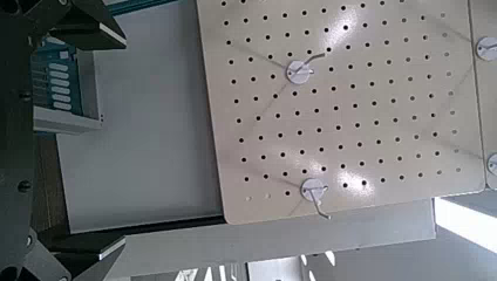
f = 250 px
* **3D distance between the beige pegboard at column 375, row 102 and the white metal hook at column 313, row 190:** 160 millimeters
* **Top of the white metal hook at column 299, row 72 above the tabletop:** 37 millimeters
